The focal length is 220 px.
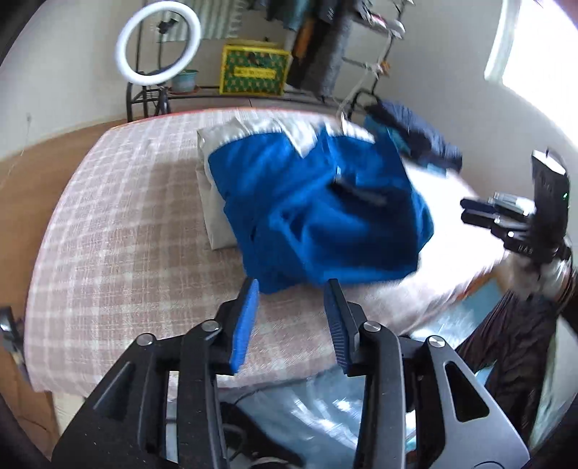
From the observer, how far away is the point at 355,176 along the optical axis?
0.817 ft

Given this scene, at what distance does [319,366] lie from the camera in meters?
0.186

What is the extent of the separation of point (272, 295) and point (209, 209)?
5.32 inches

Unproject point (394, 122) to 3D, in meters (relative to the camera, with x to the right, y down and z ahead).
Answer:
(0.324, -0.329, 0.579)

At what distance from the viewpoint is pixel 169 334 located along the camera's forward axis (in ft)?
0.606

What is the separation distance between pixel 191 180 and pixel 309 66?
93.9 cm

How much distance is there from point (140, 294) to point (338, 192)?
0.254 metres

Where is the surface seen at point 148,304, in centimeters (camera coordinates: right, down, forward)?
(-15.6, 8.4, 19.9)

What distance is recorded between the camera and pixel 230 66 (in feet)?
2.707

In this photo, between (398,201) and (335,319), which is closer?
(335,319)

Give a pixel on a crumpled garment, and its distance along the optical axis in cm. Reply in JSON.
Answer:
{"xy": [318, 209], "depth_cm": 20.0}

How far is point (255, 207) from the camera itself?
0.199m

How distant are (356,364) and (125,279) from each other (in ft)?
0.869

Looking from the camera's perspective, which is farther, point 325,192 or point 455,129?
point 455,129

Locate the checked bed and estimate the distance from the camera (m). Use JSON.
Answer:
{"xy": [119, 235], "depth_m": 0.245}

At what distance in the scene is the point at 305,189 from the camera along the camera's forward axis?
8.05 inches

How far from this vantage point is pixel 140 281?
0.213m

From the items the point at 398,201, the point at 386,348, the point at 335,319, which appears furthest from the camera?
the point at 398,201

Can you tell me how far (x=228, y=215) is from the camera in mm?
214
